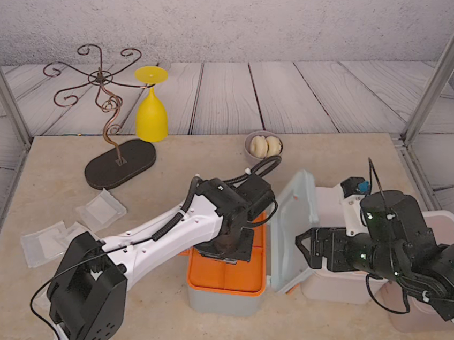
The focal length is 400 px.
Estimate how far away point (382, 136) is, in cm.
125.1
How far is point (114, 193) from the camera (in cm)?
110.1
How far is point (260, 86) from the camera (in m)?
1.143
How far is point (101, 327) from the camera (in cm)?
49.6
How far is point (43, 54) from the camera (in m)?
1.054
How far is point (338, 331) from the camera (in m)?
0.859
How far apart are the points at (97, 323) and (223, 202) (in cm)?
24.3
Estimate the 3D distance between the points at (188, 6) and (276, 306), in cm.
72.4
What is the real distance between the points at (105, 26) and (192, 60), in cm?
23.7
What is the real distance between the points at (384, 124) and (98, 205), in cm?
88.5
